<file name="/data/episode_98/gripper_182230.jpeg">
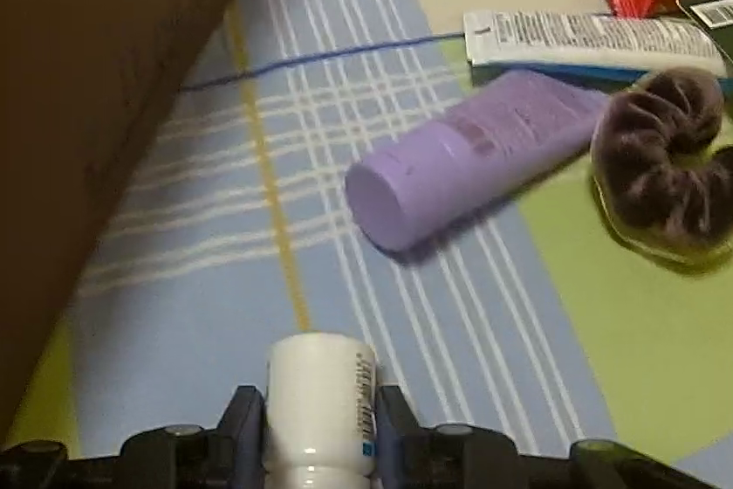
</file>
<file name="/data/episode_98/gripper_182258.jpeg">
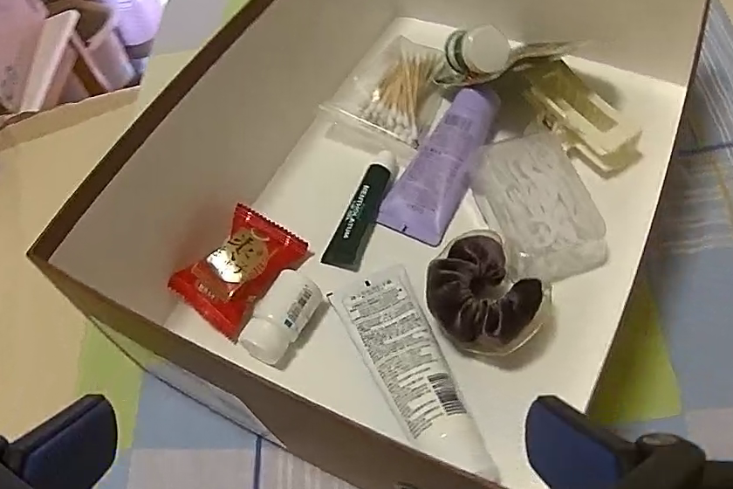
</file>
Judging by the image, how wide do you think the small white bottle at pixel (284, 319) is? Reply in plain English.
It measures about 2.9 centimetres.
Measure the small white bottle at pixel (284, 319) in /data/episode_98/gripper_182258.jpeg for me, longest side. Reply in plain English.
Around 5.1 centimetres long.
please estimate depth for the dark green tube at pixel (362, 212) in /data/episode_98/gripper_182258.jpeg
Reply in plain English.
I'd estimate 38.8 centimetres.
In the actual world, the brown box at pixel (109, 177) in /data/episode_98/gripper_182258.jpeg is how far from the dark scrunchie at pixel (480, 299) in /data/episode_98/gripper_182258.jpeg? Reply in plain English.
Around 19.3 centimetres.
